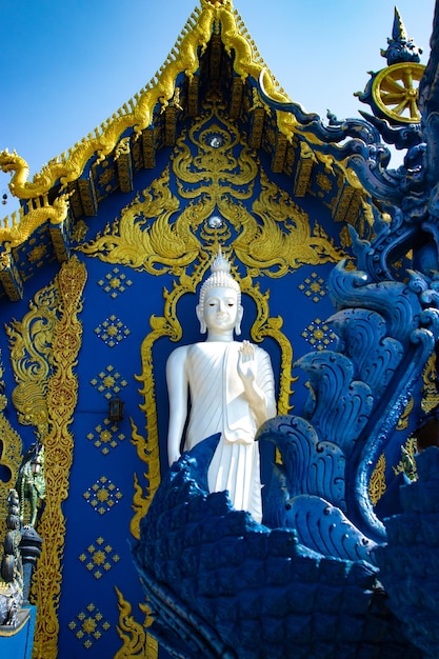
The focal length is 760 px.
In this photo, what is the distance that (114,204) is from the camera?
556cm

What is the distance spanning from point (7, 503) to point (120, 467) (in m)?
0.70

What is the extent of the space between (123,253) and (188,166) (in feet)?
2.98

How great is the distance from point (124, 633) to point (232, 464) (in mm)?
1096

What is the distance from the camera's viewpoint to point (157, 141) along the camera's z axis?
567 cm

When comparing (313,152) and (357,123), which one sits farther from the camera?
(313,152)

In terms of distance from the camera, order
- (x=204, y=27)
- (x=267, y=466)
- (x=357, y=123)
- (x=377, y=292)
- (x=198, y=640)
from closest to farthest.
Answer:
(x=198, y=640), (x=377, y=292), (x=357, y=123), (x=267, y=466), (x=204, y=27)

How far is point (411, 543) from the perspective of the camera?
944 millimetres

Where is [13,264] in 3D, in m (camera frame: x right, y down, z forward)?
(-1.32, -0.41, 4.88)

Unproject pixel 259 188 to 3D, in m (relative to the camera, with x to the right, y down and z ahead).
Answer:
(0.30, -1.05, 5.71)

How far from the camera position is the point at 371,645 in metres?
1.04

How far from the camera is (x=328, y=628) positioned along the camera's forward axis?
1045 millimetres

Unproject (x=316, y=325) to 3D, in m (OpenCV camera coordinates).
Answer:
(0.66, -0.02, 5.17)

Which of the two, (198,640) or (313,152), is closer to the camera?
(198,640)

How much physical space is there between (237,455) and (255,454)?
14 centimetres

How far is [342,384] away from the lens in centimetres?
133

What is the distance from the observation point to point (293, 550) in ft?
3.51

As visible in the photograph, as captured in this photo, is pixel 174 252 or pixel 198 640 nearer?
pixel 198 640

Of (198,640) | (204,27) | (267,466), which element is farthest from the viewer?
(204,27)

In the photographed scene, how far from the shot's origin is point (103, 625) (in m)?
4.21

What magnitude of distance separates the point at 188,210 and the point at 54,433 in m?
1.93

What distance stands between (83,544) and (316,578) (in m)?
3.56

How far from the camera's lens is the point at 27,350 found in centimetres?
496
